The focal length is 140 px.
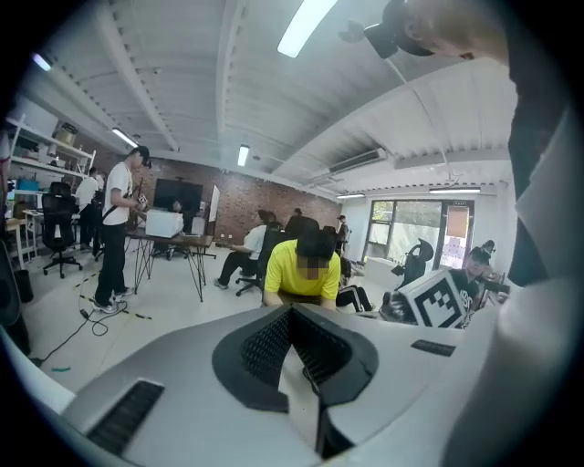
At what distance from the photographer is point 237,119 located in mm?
2152

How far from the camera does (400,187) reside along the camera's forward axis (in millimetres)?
3942

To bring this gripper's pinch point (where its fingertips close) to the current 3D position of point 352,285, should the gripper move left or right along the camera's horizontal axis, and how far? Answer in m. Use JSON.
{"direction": "right", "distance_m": 0.880}

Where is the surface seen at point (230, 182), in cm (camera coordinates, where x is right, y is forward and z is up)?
(-197.3, 407.5, 161.2)

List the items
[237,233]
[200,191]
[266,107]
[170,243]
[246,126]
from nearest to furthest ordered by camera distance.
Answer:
[170,243], [266,107], [246,126], [200,191], [237,233]

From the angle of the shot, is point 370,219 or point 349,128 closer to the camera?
point 349,128

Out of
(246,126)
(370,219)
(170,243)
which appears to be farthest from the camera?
(370,219)

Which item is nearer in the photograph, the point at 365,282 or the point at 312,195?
the point at 365,282

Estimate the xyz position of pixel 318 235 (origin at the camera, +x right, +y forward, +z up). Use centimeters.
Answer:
(12.2, 65.0, -1.2)

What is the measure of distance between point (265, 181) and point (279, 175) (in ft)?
1.904

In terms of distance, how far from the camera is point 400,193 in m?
3.970

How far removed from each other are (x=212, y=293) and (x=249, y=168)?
3.977m

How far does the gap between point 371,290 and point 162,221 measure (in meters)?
3.972

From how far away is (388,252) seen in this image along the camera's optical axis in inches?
182.58

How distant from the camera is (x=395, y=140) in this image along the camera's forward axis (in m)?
1.921

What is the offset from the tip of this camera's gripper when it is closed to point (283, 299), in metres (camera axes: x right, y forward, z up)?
(-0.067, 0.760, -0.390)

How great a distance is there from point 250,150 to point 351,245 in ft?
17.206

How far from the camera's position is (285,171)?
458.0 centimetres

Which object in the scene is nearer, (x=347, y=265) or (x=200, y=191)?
(x=347, y=265)

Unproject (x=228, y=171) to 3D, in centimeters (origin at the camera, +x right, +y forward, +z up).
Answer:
(-203.5, 399.7, 199.5)

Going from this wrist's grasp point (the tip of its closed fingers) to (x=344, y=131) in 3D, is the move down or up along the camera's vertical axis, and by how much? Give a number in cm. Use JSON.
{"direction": "up", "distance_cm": 194.0}

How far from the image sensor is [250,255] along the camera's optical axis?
5.862 ft

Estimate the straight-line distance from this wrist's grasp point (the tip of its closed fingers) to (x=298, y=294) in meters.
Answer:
0.886

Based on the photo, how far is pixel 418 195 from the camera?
12.128ft

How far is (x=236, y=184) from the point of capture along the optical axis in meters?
4.171

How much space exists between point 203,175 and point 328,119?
12.347 feet

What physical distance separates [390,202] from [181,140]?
721.9 centimetres
